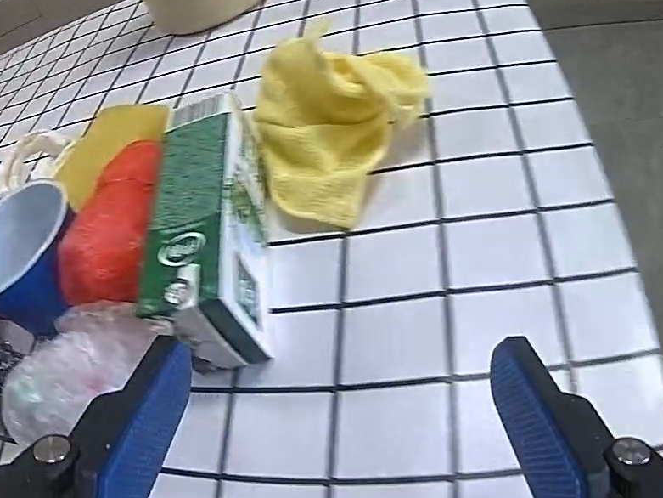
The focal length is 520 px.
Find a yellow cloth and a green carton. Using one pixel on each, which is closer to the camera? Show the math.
Yellow cloth: at (334, 122), depth ≈ 26.6 cm
Green carton: at (205, 233), depth ≈ 19.8 cm
Compare the depths: 19.8 < 26.6
Closer: green carton
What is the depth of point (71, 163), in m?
0.321
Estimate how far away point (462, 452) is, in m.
0.165
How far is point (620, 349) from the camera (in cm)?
17.1
